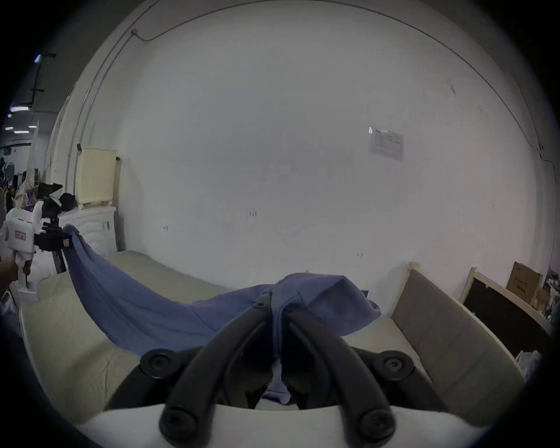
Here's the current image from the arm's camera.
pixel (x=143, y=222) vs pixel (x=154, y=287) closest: Pixel (x=154, y=287).
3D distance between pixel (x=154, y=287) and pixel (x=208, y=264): 37 cm.
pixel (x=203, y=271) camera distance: 98 cm.
